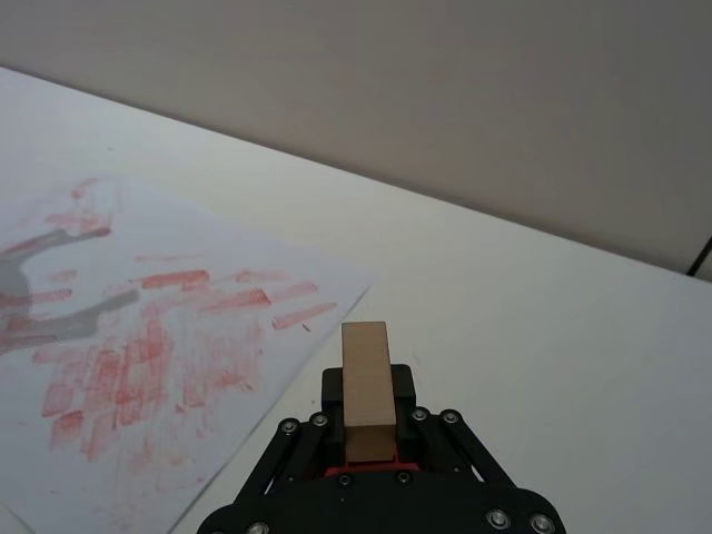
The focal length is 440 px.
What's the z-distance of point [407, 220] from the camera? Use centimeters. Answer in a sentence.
From the lens, point [407, 220] is about 35.4 cm away.

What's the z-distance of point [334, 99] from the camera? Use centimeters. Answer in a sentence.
From the lens, point [334, 99] is about 39.6 cm away.

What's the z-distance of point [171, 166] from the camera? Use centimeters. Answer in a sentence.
From the lens, point [171, 166] is about 41.0 cm away.

